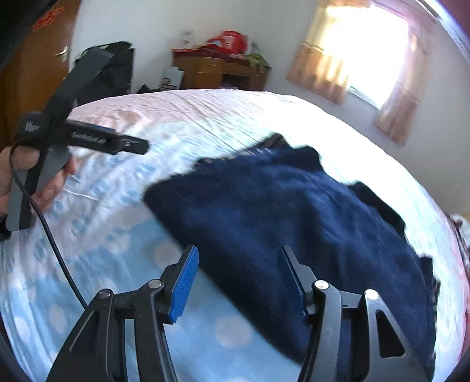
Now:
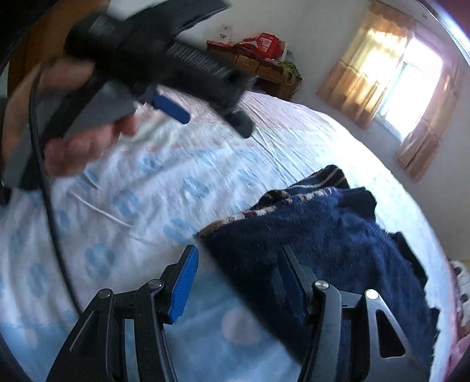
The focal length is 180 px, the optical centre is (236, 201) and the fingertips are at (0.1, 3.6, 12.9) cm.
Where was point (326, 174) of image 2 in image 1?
[265, 141]
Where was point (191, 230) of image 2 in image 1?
[139, 196]
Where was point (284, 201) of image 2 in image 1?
[204, 163]
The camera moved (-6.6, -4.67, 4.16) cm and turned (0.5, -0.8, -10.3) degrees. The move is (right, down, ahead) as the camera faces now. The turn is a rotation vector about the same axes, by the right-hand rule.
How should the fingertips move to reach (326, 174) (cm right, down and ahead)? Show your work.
Same point in image 1: (265, 141)
Lens distortion: too large to triangulate
Depth ≈ 25.8 cm
Right of the camera ≈ 14.2 cm
Down from the camera ≈ -4.2 cm
From the fingertips = (right, down, depth) - fingertips = (14.2, -4.2, 25.8) - (0.1, 3.6, 12.9) = (14.1, -7.8, 12.9) cm
Is that point where the fingertips would close? no
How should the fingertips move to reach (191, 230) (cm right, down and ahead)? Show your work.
Same point in image 1: (139, 196)
Lens distortion: too large to triangulate
Depth ≈ 13.7 cm
Right of the camera = (x - centre x) * depth / focal length = (191 - 236) * 13.7 / 180 = -3.4 cm
Down from the camera = (y - centre y) * depth / focal length = (230 - 201) * 13.7 / 180 = 2.2 cm
From the fingertips = (right, down, depth) - fingertips = (-3.4, 2.2, 13.7) - (0.1, 3.6, 12.9) = (-3.5, -1.4, 0.8) cm
Is that point where the fingertips would close? maybe
